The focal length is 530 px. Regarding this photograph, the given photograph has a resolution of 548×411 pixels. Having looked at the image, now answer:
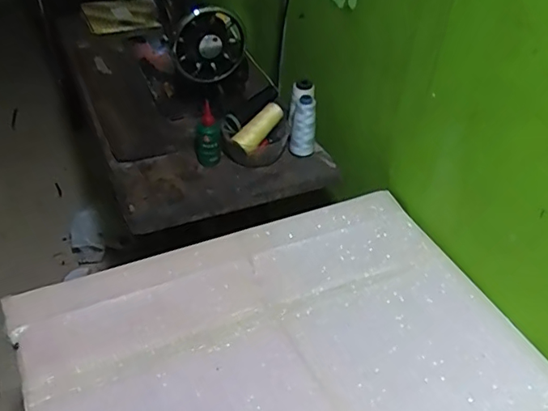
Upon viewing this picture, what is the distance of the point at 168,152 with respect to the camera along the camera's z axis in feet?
3.300

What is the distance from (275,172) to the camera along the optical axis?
0.981m

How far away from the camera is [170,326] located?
0.697 m

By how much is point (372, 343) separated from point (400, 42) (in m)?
0.460

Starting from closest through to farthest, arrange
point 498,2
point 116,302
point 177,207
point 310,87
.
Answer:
point 498,2
point 116,302
point 177,207
point 310,87

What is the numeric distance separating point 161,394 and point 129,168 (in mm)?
472

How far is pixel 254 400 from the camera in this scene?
62.9 cm

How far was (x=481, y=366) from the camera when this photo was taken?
67.7cm

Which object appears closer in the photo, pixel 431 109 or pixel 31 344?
pixel 31 344

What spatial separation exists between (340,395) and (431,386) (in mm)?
113

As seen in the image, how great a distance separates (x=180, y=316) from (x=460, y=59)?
0.507 metres

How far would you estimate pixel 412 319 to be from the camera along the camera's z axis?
731 mm

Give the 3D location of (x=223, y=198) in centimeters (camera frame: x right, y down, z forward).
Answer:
(-8.8, -1.2, 92.6)

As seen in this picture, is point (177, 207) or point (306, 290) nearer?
point (306, 290)

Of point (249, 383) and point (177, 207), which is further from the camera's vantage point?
point (177, 207)

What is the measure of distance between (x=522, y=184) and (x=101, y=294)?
56.5 cm

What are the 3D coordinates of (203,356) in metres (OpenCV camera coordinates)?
(-0.089, 0.191, 0.670)

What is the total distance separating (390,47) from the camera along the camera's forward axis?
2.813 ft

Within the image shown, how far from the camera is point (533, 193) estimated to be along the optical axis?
2.120 feet

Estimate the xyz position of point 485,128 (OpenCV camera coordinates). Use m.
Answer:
(0.279, -0.102, 0.705)

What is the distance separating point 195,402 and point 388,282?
1.067 ft

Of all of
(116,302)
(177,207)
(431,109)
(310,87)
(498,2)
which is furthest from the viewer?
(310,87)

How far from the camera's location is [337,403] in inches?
24.87
